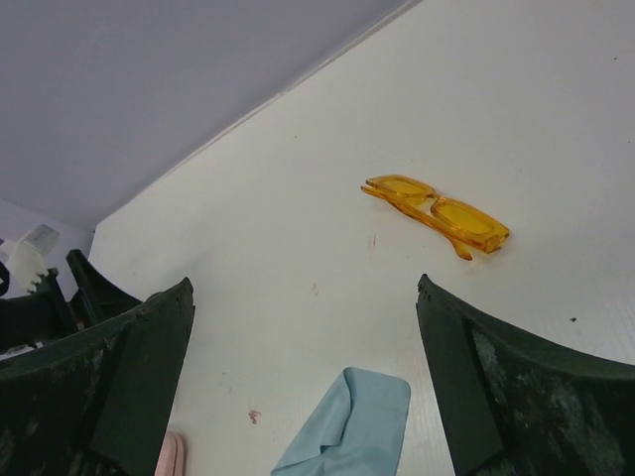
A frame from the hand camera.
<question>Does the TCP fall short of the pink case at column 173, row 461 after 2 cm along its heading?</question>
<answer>No</answer>
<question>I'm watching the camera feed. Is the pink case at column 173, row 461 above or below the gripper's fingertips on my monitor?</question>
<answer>Below</answer>
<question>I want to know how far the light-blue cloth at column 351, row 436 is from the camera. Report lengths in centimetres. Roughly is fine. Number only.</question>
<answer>34</answer>
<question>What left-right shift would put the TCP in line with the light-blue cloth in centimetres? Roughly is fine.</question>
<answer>3 to the right</answer>
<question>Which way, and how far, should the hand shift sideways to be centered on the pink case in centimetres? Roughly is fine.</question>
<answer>16 to the left</answer>
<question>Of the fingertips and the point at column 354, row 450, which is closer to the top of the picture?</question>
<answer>The fingertips</answer>
